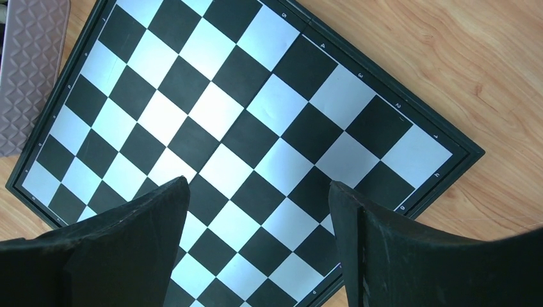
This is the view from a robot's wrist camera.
- Measure the straight-line distance from the spot at (61,127) to the spot at (324,71). [metres] Roughly is fine. Reply in plain English.
- About 0.25 m.
- Tell me: the spot at (64,73) or the spot at (526,122), which is nearer the camera? Reply in plain English.
- Pretty sure it's the spot at (526,122).
- What's the distance to the spot at (230,207) from the camera position in metres? Roughly is fine. Reply in plain English.
- It's 0.24 m away.
- Is the spot at (61,127) nearer the camera than the spot at (324,71), or is it the reverse? Reply in plain English.
- The spot at (324,71) is closer.
- Estimate depth: the spot at (490,201). [metres] Roughly is fine. Reply in plain English.
- Roughly 0.22 m from the viewpoint.
- I'd like the distance from the camera to the spot at (147,133). [metres] Roughly is fine. Reply in plain English.
- Close to 0.24 m.
